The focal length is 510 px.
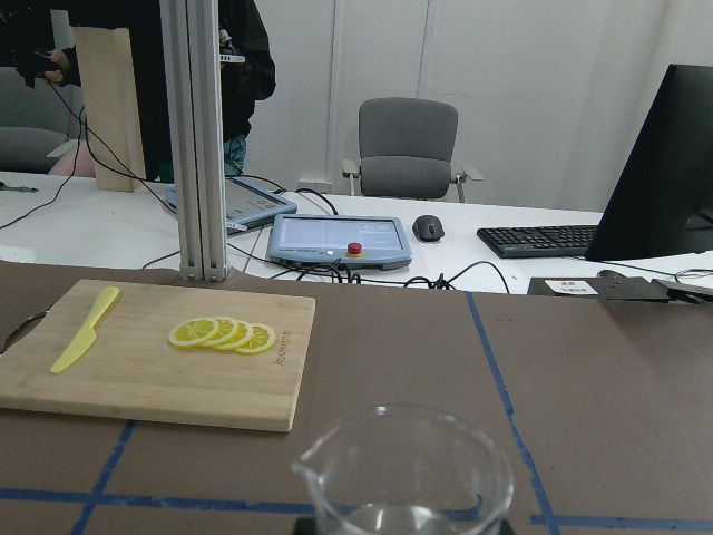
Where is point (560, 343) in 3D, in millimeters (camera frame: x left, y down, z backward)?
(-275, 106, -697)

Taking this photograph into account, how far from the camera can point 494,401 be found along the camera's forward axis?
584 mm

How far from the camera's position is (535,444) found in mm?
531

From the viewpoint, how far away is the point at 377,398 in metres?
0.574

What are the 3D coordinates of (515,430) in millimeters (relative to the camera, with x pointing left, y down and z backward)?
(-167, 175, -547)

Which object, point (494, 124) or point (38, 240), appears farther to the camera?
point (494, 124)

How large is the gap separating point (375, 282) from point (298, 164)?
1748 mm

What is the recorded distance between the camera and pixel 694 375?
0.656 m

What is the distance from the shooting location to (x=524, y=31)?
239.7 cm

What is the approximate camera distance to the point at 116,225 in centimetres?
116.8

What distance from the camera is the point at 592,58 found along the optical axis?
2453 millimetres

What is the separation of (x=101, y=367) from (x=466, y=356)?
42.7 cm

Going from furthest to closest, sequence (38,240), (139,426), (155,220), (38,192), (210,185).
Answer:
1. (38,192)
2. (155,220)
3. (38,240)
4. (210,185)
5. (139,426)

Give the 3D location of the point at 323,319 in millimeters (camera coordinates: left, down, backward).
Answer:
(47, 73, -706)

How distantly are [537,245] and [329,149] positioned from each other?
1.619m

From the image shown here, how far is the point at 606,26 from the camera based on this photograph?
239.2 cm

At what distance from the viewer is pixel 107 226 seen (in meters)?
1.159

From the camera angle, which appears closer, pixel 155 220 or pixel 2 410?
pixel 2 410

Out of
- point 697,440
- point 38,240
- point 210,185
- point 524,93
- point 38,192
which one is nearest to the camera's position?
point 697,440

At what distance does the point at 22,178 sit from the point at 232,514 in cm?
132.1

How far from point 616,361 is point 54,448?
0.651 metres

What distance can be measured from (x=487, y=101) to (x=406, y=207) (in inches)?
55.63

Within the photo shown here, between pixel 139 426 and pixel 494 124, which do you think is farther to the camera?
pixel 494 124
